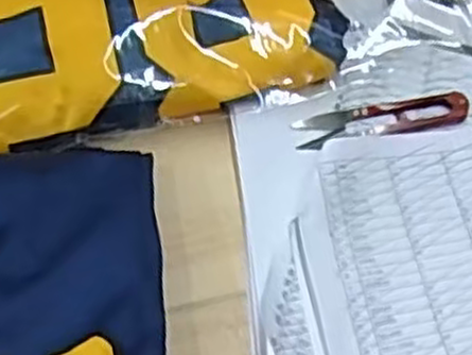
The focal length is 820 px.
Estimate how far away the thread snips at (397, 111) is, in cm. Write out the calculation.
Edges: (295, 128), (468, 99)
Actual size ≈ 10.3 cm
Size in the image = √((468 − 295)² + (128 − 99)²) = 175 px
Depth = focal length × actual size ÷ size in the image = 820 × 10.3 ÷ 175 = 48.3 cm
